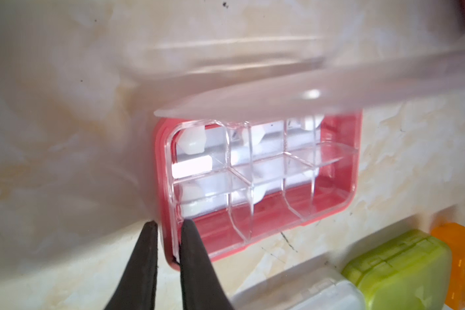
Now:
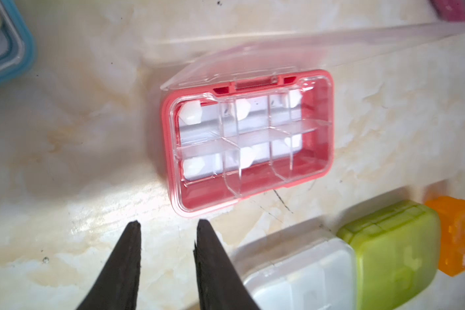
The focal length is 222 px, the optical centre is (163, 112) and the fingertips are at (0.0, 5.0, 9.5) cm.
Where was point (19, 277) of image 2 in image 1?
out of view
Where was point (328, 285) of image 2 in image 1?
out of view
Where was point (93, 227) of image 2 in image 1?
[56, 289]
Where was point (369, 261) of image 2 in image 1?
[379, 305]
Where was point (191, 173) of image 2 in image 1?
[190, 212]
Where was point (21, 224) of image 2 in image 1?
out of view
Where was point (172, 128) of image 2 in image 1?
[169, 162]
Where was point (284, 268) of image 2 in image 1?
out of view
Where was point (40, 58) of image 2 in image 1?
out of view
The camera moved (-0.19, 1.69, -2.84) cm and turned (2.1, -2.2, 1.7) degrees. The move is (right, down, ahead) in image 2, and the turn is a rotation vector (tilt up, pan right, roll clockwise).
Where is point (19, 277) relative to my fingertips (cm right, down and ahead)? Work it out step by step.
Same point in image 1: out of view, so can't triangulate
Estimated depth: about 11.6 cm
Right of the camera: about -7.6 cm
Down from the camera: about 8.1 cm
Offset = (right, down, depth) - fingertips = (-7.6, 8.1, 11.6) - (0.0, 5.0, 9.5) = (-7.6, 3.1, 2.1) cm
If I closed now, would that point be between the fingertips? no
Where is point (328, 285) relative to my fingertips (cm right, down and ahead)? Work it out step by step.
Same point in image 1: out of view, so can't triangulate
Estimated depth: about 15.5 cm
Right of the camera: about 11.5 cm
Down from the camera: about 11.4 cm
Offset = (right, down, depth) - fingertips = (11.5, 11.4, 15.5) - (0.0, 5.0, 9.5) = (11.5, 6.4, 6.0) cm
If I closed now, would that point be between the fingertips? no
